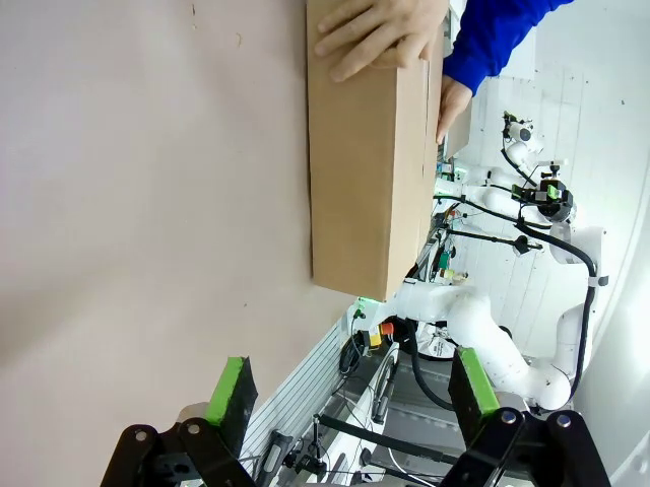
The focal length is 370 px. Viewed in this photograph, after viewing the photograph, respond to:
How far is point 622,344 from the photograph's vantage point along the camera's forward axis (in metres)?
2.178

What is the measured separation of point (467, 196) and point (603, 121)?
1.424 meters

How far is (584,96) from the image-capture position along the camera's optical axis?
2.064 m

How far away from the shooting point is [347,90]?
1.153 ft

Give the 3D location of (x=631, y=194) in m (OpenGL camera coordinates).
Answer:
(2.303, 0.413, -2.069)

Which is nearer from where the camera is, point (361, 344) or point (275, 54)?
point (275, 54)

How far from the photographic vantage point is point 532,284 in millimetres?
2816

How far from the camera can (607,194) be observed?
2187 millimetres

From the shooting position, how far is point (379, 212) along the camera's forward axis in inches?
15.51

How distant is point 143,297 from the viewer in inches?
9.52

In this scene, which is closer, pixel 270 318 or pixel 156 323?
pixel 156 323

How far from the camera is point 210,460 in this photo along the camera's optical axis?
8.2 centimetres

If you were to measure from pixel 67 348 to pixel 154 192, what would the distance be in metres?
0.121

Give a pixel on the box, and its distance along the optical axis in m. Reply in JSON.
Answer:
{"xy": [372, 152], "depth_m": 0.369}

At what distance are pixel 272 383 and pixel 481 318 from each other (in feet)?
2.047

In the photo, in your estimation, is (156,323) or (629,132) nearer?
(156,323)

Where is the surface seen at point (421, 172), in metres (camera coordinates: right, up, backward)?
(0.133, 0.104, -0.487)

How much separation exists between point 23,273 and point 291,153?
279mm
